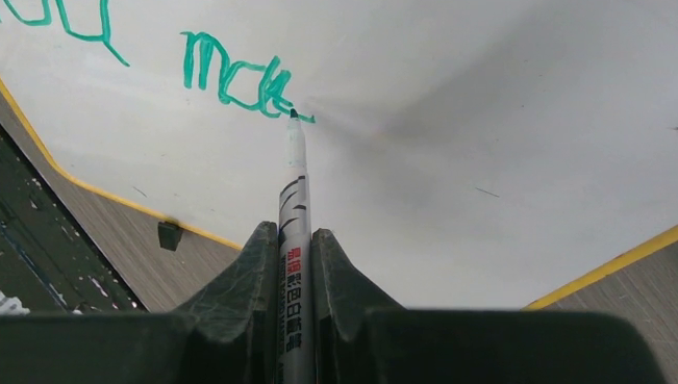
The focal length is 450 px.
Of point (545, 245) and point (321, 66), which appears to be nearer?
point (321, 66)

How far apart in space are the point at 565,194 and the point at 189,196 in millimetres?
220

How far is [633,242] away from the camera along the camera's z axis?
0.191 m

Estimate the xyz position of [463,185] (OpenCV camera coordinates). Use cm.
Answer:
(5.3, -0.3, 19.6)

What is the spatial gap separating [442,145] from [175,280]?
29.1 centimetres

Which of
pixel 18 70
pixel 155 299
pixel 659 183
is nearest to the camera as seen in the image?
pixel 659 183

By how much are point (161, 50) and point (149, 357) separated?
0.597ft

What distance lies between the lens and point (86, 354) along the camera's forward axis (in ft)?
0.103

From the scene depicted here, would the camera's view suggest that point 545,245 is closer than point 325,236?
No

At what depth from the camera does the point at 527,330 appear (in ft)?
0.116

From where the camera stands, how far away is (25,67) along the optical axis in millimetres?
230

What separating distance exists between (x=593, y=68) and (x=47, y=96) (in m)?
0.269

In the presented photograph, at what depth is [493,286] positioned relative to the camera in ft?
0.838

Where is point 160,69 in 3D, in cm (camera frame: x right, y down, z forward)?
(-8.1, -5.6, 19.7)

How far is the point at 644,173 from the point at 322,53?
4.70 inches

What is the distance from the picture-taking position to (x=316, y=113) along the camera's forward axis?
18.9cm

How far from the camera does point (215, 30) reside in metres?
0.168

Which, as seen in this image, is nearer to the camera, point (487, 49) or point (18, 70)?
point (487, 49)

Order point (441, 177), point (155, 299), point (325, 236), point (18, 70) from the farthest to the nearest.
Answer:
1. point (155, 299)
2. point (18, 70)
3. point (441, 177)
4. point (325, 236)

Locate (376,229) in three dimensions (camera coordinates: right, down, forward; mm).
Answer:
(20, 20, 248)

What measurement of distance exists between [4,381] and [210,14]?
0.156 meters

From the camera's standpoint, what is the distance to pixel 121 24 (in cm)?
18.1

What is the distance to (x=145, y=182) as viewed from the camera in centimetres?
30.1
